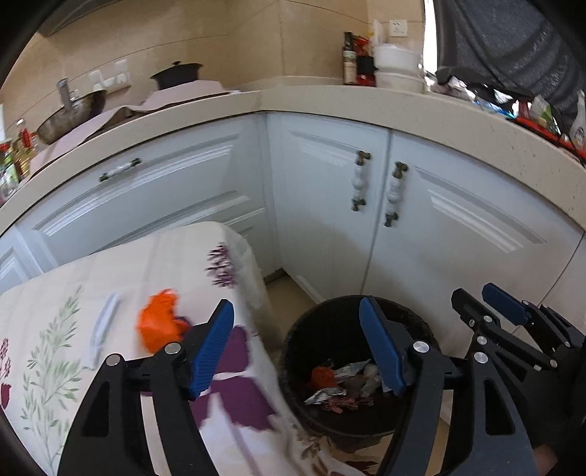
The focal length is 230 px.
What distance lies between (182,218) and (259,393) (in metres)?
0.56

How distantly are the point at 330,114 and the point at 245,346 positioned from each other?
39.2 centimetres

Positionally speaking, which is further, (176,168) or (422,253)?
(176,168)

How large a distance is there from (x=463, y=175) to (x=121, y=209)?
71.7 centimetres

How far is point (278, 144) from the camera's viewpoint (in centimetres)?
58.5

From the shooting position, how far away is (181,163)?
0.50 meters

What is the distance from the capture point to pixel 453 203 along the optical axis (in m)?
0.27

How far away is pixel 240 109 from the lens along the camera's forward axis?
500 millimetres

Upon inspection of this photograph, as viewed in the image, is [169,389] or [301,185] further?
[301,185]

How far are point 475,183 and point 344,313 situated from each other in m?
0.33

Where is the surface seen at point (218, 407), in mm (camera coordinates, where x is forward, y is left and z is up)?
(124, 56, -117)

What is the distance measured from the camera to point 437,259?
32.7 cm

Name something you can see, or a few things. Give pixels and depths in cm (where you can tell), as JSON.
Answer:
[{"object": "white strip", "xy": [102, 329]}, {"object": "black trash bin", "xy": [293, 351], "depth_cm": 35.3}, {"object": "cloth-covered table", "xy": [66, 293]}, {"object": "dark pot", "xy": [175, 73], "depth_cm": 51.6}, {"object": "wok", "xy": [69, 113]}, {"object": "beige countertop", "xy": [256, 98], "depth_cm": 50.3}]

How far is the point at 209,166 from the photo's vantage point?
55.6 centimetres

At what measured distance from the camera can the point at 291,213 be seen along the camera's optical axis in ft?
2.25

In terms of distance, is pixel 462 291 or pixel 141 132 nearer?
pixel 462 291

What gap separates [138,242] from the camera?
0.940 feet

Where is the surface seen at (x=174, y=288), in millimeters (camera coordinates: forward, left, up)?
(216, 133, -47)
